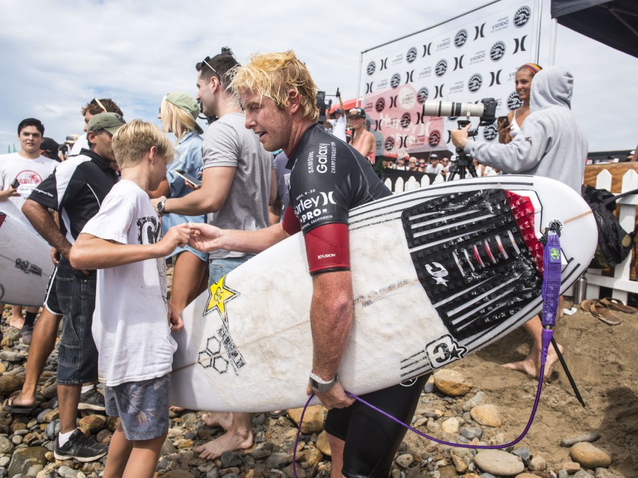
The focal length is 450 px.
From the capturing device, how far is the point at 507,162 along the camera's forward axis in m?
2.98

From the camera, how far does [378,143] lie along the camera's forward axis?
22.1 feet

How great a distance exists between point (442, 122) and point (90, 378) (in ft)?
24.7

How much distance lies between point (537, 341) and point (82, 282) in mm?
2971

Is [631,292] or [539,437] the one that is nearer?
[539,437]

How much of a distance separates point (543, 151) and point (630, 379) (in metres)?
1.61

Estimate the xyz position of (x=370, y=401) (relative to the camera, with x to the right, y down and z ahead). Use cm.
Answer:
(19, 61, 167)

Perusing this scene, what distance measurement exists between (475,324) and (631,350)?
7.73ft

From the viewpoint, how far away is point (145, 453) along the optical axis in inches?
71.9

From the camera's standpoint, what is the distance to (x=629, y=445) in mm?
2483

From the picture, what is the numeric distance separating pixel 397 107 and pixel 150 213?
8.39 m

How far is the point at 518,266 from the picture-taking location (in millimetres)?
1496

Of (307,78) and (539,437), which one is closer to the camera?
(307,78)

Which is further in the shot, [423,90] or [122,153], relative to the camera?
[423,90]

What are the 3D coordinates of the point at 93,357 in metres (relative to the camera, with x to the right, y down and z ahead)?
(-1.33, 0.70, 2.65)

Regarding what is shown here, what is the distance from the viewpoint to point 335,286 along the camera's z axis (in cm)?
134

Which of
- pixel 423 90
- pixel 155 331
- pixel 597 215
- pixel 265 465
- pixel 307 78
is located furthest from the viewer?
pixel 423 90

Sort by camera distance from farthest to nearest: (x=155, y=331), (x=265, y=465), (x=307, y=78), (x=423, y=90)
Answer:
(x=423, y=90)
(x=265, y=465)
(x=155, y=331)
(x=307, y=78)

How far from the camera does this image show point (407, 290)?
1581 mm

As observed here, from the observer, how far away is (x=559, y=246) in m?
1.41

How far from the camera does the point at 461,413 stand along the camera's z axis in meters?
3.00

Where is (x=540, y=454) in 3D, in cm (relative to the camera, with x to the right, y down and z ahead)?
(125, 121, 251)

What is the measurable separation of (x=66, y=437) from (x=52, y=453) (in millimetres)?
275
